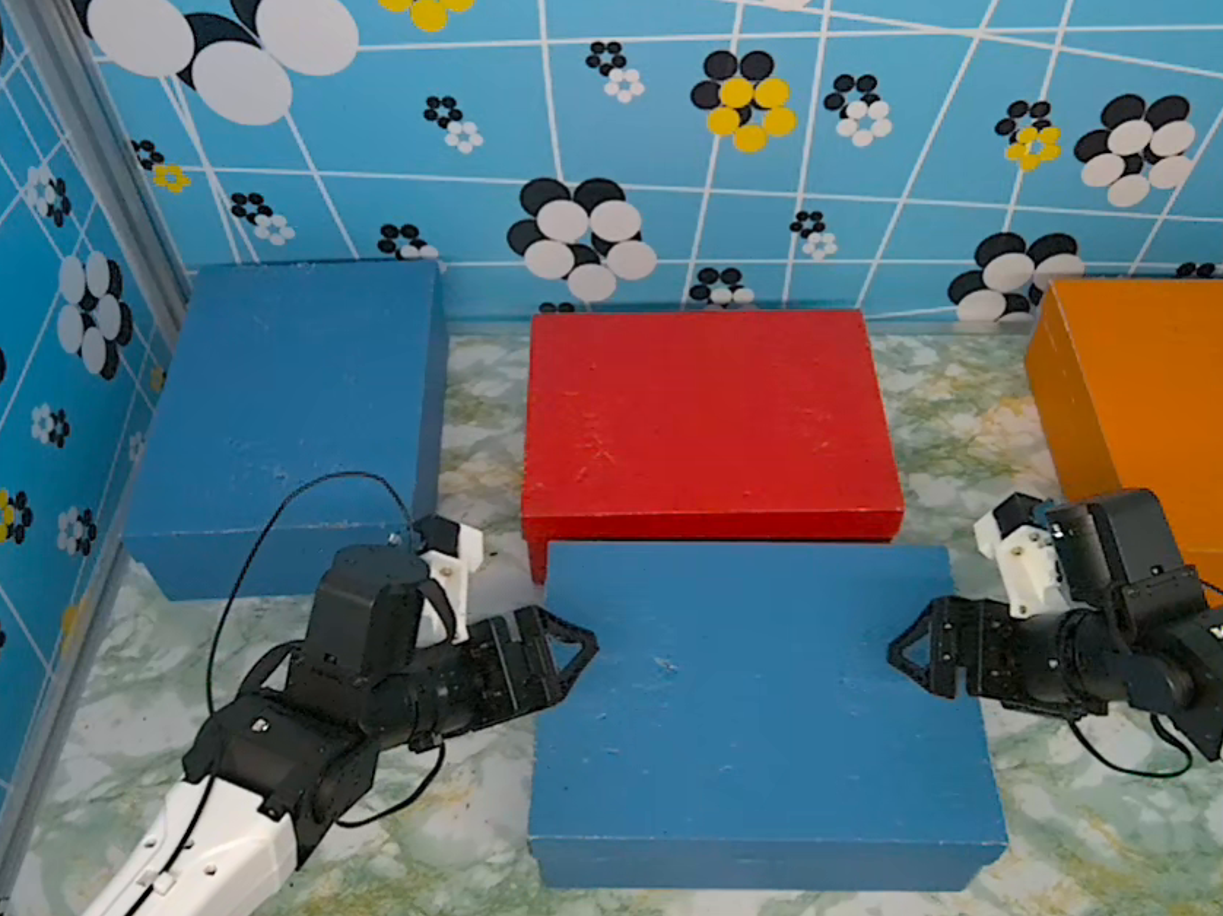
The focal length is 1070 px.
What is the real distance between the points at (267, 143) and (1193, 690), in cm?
93.7
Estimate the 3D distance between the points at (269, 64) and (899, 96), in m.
0.606
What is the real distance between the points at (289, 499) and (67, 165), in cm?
53.7
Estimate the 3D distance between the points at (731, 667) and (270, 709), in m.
0.371
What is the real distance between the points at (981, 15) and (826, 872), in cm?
75.6
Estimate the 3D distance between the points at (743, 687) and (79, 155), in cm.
80.5
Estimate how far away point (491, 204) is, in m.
1.143
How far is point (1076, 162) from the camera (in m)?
1.102
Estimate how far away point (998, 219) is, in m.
1.166
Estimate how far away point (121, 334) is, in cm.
113.5
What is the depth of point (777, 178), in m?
1.119
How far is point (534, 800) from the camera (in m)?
0.770
